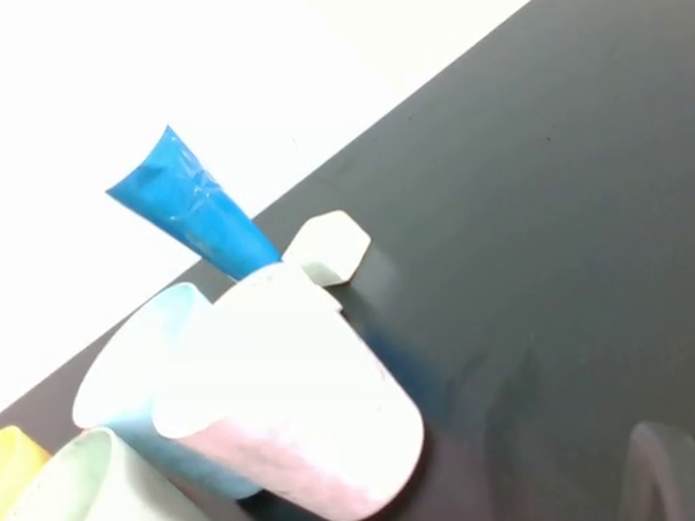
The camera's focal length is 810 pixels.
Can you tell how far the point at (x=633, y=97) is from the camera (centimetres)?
32.1
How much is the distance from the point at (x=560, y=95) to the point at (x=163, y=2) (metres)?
0.233
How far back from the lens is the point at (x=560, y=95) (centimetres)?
35.9
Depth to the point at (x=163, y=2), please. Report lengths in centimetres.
46.1
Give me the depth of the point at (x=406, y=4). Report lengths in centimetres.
47.1
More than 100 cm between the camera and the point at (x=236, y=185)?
no
